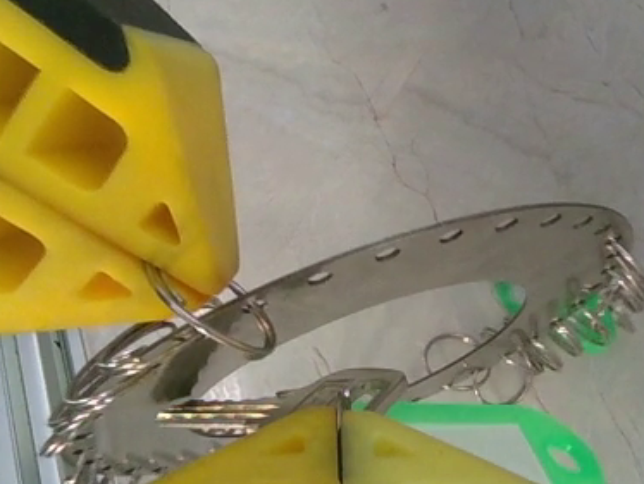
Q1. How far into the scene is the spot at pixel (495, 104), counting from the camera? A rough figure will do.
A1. It's 26 cm away.

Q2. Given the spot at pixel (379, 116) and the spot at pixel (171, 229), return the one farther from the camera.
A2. I'd go with the spot at pixel (379, 116).

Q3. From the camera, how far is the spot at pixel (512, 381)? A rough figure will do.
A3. 23 cm or so.

